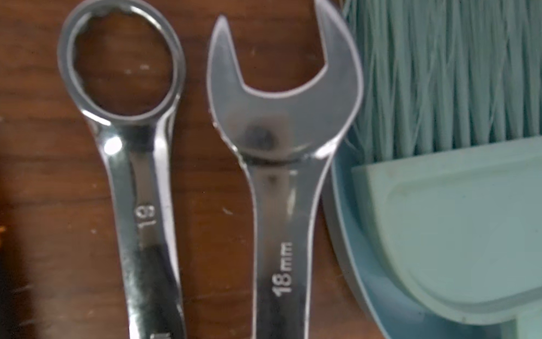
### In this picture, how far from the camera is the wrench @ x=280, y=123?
0.086 m

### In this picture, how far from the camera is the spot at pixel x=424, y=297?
0.108 m

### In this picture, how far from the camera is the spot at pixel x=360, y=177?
0.110 m

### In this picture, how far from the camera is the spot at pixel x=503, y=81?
0.124 m

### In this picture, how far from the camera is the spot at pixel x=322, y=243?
0.128 m

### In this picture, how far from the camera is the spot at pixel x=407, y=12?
0.115 m

